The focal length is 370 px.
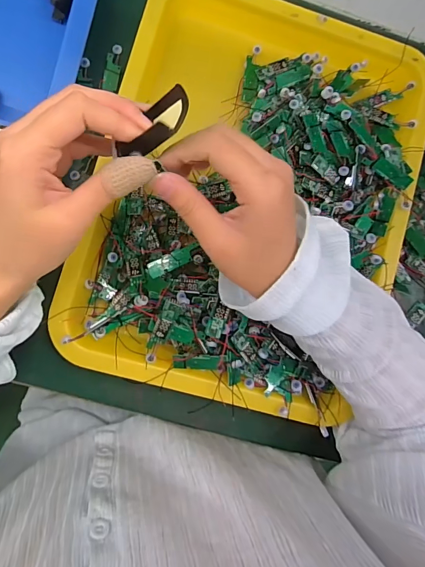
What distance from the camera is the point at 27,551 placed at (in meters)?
0.245

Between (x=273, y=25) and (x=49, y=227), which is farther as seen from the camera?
(x=273, y=25)

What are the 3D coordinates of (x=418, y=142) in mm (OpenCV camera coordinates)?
(179, -125, 317)

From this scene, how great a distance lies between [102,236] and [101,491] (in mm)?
176

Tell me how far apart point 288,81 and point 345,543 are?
0.326 metres

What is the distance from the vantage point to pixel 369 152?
306 millimetres

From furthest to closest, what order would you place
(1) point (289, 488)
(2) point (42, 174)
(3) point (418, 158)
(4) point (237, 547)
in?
(3) point (418, 158) > (1) point (289, 488) > (4) point (237, 547) > (2) point (42, 174)

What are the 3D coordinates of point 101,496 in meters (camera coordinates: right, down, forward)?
(-0.074, 0.133, 0.269)

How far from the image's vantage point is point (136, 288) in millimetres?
288

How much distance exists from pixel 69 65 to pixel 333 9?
250mm

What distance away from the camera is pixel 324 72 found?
0.314 m

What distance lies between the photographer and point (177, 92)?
180 millimetres

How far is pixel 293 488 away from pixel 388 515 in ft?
0.189

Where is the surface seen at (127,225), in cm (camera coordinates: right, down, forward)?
(-7.1, -5.0, 29.9)

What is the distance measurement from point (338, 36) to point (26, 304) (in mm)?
327

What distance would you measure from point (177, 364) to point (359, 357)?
13.2cm

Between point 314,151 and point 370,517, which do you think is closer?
point 370,517

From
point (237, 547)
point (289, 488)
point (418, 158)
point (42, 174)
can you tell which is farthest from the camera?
point (418, 158)

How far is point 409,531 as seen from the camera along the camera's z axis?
0.239 metres

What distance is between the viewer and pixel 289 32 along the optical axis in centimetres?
29.2

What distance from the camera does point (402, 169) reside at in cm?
30.8

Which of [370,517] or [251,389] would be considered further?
[251,389]

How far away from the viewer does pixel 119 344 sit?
0.996 ft
